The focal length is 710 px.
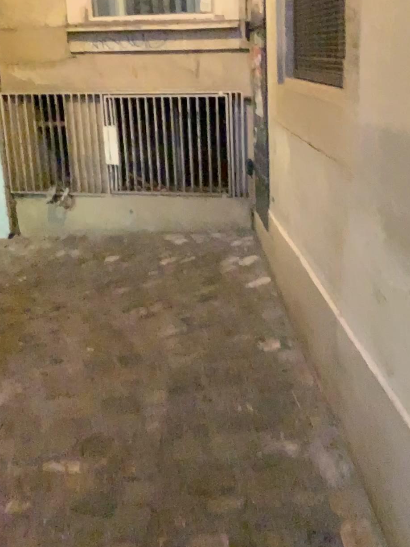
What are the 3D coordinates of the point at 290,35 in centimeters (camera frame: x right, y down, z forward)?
(32, -90, 263)

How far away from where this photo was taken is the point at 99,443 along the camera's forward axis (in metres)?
2.13

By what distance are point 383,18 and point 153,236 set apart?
280 centimetres

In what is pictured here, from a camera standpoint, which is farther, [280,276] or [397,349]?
[280,276]

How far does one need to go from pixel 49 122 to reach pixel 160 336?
2.08 metres

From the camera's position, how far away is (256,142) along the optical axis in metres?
3.50

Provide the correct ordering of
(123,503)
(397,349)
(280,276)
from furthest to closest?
(280,276) > (123,503) > (397,349)

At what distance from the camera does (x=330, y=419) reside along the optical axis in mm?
2140

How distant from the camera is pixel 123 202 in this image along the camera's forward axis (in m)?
4.38

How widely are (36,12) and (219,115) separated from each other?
1250 mm

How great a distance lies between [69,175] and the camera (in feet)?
14.5

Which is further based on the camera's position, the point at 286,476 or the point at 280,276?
the point at 280,276

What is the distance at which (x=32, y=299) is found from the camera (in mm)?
3320

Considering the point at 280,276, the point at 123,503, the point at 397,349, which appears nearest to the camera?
the point at 397,349

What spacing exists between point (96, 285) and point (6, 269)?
0.66 m

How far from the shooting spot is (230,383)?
241cm

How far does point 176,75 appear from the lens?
397cm

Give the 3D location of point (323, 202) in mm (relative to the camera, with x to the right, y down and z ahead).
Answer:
(359, -214, 2120)

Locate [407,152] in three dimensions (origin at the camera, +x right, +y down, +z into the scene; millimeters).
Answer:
(395, -236, 1351)

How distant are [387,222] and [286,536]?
2.59ft

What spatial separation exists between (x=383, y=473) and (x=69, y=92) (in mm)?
3247

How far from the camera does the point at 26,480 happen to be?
1.99 metres

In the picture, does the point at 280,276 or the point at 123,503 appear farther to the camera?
the point at 280,276
